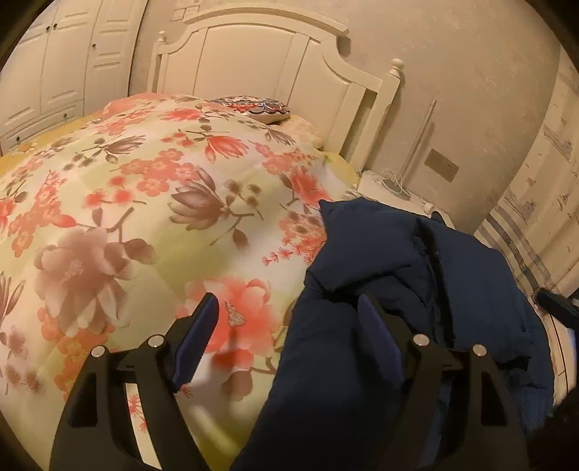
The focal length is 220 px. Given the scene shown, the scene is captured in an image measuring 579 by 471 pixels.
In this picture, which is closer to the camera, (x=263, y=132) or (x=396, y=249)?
(x=396, y=249)

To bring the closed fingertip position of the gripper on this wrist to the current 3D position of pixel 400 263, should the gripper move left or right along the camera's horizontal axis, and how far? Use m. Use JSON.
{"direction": "right", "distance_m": 0.078}

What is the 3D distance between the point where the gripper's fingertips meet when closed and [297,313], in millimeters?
34

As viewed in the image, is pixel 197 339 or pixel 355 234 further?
pixel 355 234

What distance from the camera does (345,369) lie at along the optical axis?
4.79 inches

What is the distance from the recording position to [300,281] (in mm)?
197

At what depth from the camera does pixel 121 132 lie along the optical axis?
0.207m

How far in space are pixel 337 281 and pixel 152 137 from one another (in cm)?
25.1

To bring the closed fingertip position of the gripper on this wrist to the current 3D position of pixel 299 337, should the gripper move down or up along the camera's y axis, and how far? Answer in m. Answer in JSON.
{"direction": "down", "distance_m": 0.031}

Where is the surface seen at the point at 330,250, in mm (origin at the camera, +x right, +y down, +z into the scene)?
(33, 10, 175)

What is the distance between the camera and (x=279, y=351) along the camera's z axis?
5.65 inches

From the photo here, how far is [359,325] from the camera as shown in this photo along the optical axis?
5.85 inches

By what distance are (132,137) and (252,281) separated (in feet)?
0.737

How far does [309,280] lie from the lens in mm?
168

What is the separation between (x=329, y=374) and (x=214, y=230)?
0.465 feet

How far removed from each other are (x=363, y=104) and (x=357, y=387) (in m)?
1.033

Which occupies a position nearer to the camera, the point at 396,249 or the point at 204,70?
the point at 396,249

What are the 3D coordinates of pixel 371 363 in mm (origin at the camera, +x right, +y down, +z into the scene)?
(57, 86, 129)

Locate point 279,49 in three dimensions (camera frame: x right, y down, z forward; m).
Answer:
(-0.042, -0.903, 0.786)

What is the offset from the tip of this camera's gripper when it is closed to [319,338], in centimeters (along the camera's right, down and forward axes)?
(2.1, 3.1, 0.6)

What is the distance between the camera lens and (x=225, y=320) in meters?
0.150

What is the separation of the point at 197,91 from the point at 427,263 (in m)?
1.426

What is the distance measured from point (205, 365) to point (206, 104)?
1.326 feet

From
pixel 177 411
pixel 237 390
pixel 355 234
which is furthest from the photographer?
pixel 355 234

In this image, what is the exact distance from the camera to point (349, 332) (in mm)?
143

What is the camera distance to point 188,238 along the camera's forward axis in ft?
0.535

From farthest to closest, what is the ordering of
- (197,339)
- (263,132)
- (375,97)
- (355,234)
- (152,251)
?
(375,97), (263,132), (355,234), (152,251), (197,339)
